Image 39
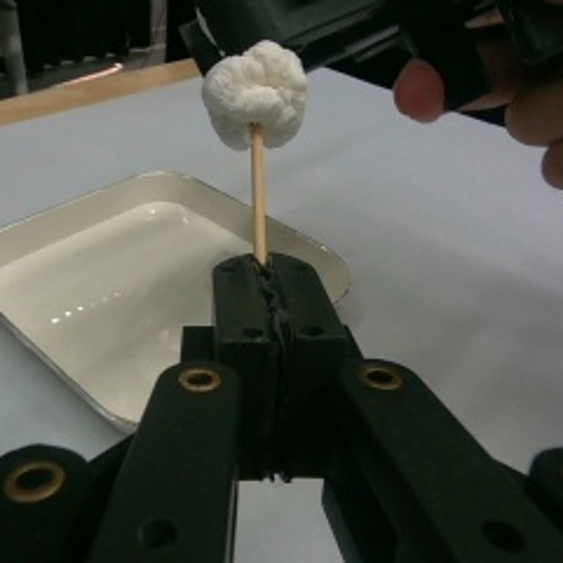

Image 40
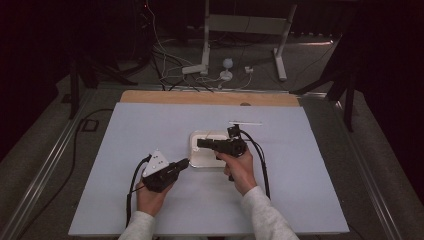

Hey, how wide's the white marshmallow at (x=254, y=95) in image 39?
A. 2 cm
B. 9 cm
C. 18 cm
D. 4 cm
A
